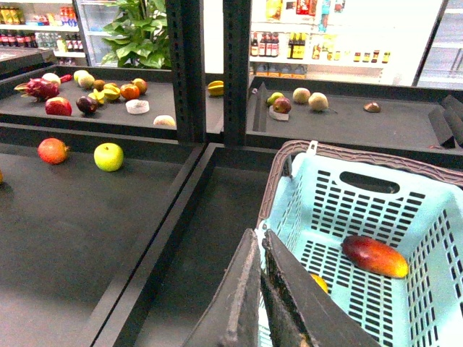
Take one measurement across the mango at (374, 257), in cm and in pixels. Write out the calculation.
Physical size ≈ 6.0 cm
Opposite edges: (369, 271), (381, 242)
Size in the image = √((381 − 369)² + (271 − 242)²) = 31 px
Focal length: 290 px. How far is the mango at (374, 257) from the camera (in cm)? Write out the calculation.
Distance from the camera = focal length × physical size ÷ size in the image = 290 × 6.0 ÷ 31 = 56.1 cm
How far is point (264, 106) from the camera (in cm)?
136.8
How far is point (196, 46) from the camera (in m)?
0.761
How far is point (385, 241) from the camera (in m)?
0.581
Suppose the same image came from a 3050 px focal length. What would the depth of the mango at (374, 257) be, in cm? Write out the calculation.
Distance from the camera = focal length × physical size ÷ size in the image = 3050 × 6.0 ÷ 31 = 590.3 cm
